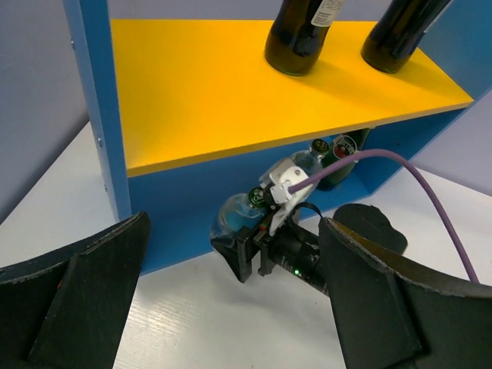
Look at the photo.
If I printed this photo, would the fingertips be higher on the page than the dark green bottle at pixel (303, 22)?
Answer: no
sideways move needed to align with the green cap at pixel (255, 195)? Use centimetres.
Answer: right 1.6 cm
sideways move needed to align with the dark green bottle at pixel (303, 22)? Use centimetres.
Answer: right 6.2 cm
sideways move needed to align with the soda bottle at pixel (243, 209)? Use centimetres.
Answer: right 0.2 cm
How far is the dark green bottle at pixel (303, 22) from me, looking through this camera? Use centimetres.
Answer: 30.4 cm
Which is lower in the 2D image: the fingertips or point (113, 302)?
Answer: point (113, 302)
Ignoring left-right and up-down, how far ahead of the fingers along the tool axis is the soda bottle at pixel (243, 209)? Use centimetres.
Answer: 13.0 cm
